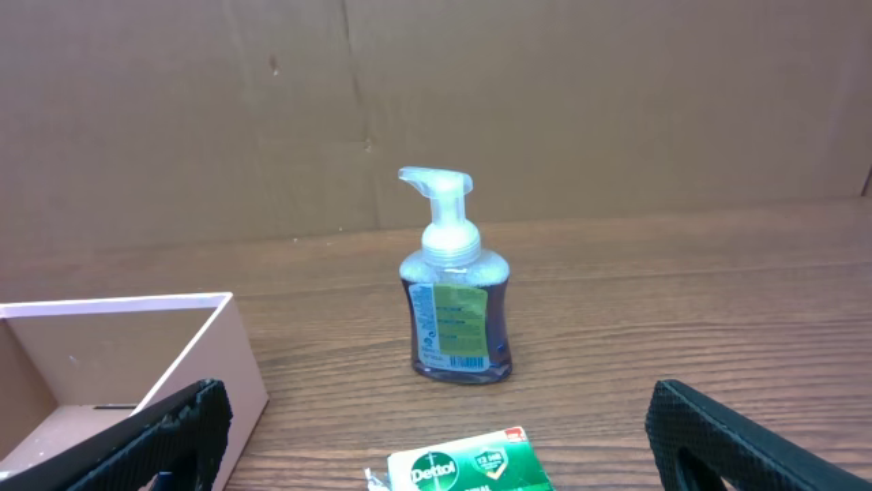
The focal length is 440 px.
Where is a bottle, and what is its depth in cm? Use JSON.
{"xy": [453, 273], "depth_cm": 31.2}
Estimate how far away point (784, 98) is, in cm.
53.7
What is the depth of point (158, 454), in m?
0.073
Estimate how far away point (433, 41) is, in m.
0.525
